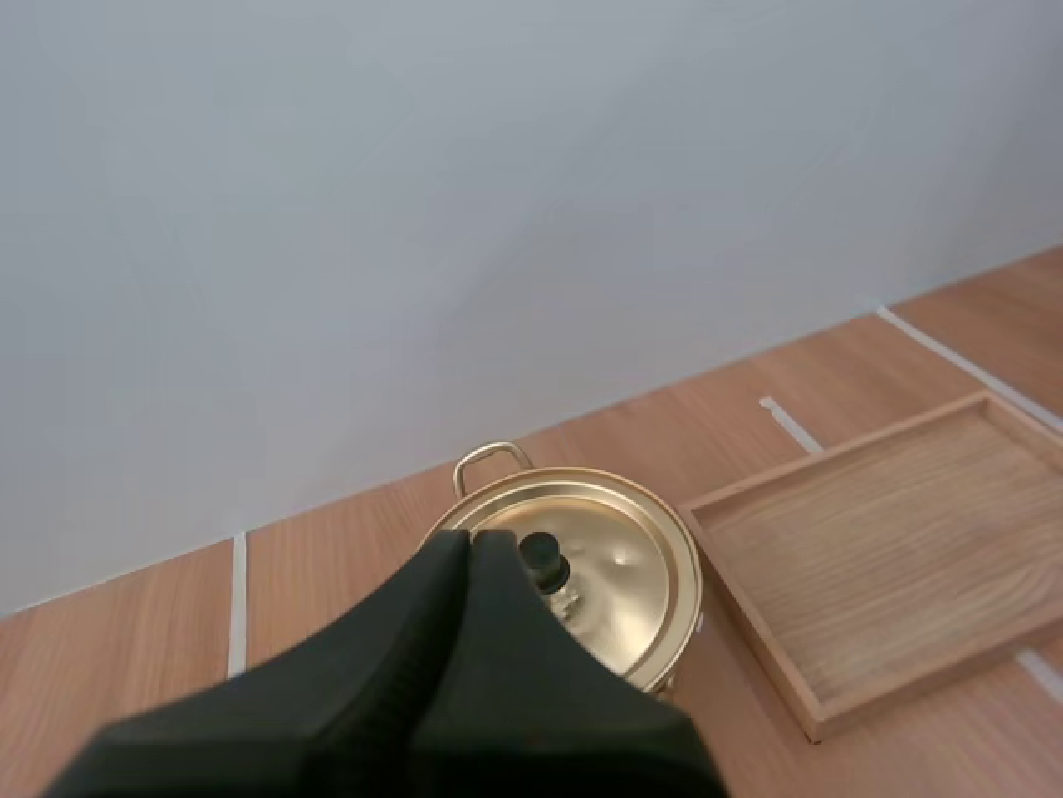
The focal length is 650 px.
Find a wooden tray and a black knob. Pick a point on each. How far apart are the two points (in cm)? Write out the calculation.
Wooden tray: at (887, 564), depth: about 40.3 cm
Black knob: at (540, 549), depth: about 34.5 cm
Gap in the image plane: about 21.9 cm
Depth gap = 40.3 - 34.5 = 5.8 cm
Total distance = sqrt(gap in the image plane^2 + depth gap^2) = sqrt(21.9^2 + 5.8^2) = 22.7 cm
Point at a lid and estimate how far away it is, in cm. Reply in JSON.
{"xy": [610, 557], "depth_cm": 36.8}
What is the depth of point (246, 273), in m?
0.41
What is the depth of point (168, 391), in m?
0.44
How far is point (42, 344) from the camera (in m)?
0.40
